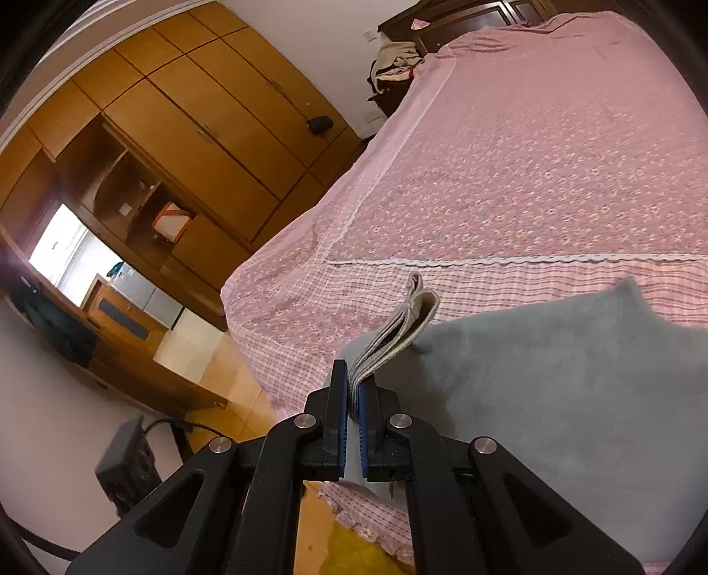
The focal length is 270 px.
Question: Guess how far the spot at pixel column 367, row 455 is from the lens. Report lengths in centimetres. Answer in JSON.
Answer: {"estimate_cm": 6.7}

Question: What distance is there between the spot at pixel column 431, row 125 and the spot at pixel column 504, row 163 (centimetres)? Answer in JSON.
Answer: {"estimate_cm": 32.9}

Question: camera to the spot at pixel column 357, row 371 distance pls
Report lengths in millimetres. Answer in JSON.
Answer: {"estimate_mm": 109}

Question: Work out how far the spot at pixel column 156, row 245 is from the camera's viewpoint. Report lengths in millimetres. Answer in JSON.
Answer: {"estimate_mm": 1441}

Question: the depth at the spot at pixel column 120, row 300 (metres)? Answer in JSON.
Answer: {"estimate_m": 3.062}

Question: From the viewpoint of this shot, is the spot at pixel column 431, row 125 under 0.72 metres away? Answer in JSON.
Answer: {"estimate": true}

